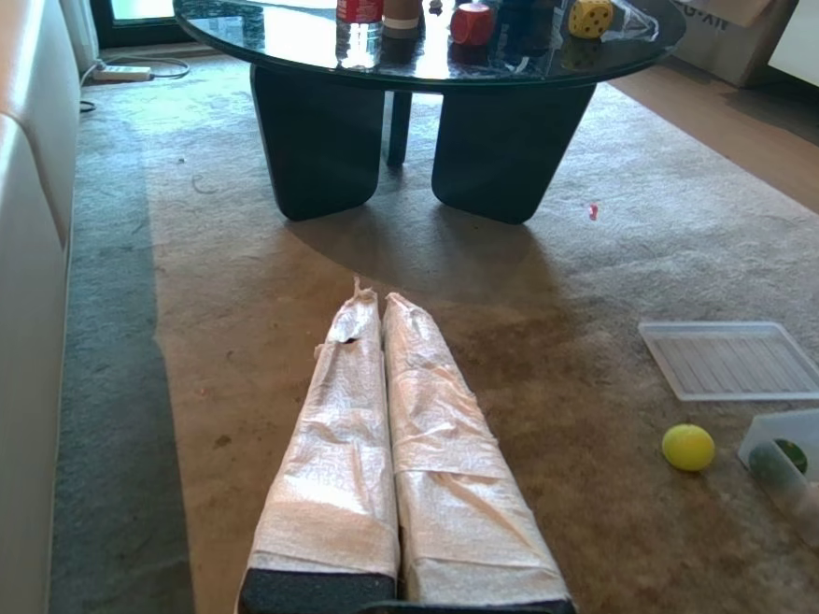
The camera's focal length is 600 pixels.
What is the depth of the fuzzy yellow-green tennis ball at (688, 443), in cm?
86.1
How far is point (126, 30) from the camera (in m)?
2.15
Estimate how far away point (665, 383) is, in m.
1.01
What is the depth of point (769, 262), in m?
1.27
